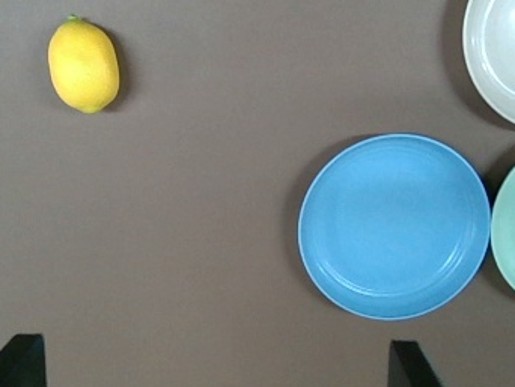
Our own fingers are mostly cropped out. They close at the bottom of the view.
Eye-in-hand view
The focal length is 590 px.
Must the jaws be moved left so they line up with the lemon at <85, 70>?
Yes
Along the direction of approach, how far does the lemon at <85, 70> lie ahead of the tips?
36.3 centimetres
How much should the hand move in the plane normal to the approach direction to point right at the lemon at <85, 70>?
Left 14.1 centimetres; up 10.0 centimetres
